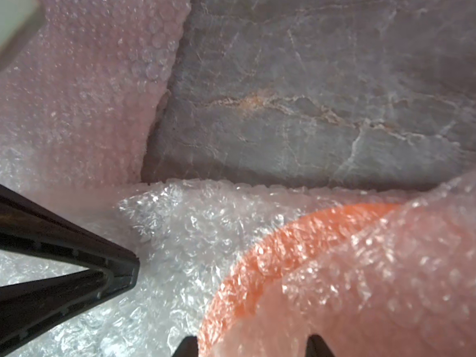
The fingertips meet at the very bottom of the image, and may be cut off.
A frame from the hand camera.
Q1. Estimate the vertical offset, in the gripper frame, from the end-effector axis to the orange plate at (262,255). [centimeters] Tell me briefly.
A1. A correction of 1.3 cm up.

Q2. Could you tell me how far to the left or right the orange plate at (262,255) is from the fingers, in centimeters? Tell me briefly.
A2. Probably 0.6 cm to the right.

Q3. Report the distance the orange plate at (262,255) lies ahead of the fingertips along the gripper's heading. [centimeters] Tell me briefly.
A3. 3.5 cm forward.

